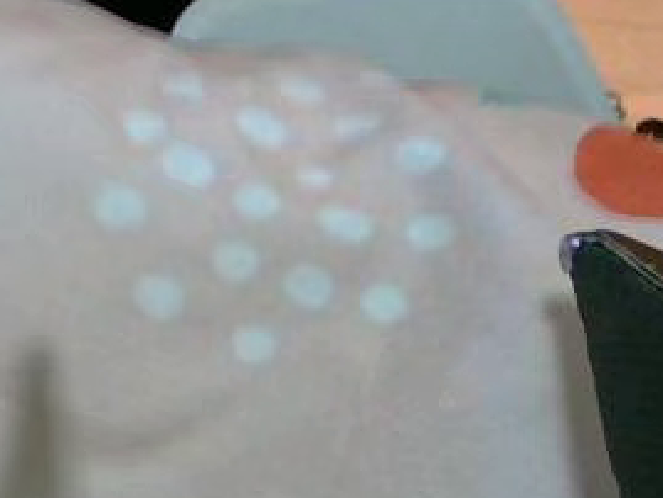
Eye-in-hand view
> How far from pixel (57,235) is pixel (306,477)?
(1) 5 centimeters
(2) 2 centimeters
1
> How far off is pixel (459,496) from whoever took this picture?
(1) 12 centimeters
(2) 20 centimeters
1
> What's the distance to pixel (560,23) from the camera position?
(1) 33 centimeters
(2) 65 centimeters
2
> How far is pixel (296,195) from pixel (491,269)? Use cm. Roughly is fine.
3 centimeters
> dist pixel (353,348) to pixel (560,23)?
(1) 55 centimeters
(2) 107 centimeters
1
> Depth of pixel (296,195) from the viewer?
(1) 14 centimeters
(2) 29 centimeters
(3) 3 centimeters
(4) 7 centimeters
1
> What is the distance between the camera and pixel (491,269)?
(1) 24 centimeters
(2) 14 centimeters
2
